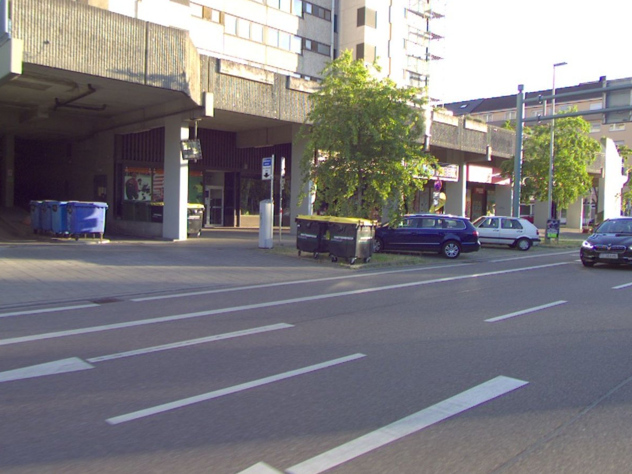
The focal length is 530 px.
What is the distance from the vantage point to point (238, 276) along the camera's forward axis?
40.6 ft

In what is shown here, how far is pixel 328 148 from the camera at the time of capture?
58.2 ft

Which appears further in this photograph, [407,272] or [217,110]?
[217,110]

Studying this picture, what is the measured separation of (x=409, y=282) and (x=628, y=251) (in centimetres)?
848

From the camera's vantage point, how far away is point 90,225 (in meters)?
17.2

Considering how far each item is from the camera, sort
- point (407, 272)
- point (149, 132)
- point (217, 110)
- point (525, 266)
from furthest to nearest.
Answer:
point (149, 132)
point (217, 110)
point (525, 266)
point (407, 272)

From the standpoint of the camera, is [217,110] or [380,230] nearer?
[380,230]

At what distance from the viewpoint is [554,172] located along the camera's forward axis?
27.9 m

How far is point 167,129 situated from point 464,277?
1247 centimetres

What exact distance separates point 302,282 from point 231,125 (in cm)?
1657

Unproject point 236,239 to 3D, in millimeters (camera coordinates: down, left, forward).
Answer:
(116, 3087, 20216)

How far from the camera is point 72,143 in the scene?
87.5 feet

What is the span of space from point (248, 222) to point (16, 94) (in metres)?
14.1

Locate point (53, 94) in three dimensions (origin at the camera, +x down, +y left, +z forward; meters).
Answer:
(-5.15, 9.83, 18.43)

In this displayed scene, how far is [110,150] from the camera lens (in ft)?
77.5

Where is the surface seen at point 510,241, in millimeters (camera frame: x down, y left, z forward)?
(162, -8397, 24778)

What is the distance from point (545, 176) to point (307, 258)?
18.4 meters

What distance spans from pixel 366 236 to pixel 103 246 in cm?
819

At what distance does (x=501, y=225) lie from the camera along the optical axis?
24758 mm

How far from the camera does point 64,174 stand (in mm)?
27508

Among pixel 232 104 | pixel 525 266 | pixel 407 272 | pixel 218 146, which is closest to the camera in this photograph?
pixel 407 272

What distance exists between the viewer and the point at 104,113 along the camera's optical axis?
22.7 meters

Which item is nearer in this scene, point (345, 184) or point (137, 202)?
point (345, 184)
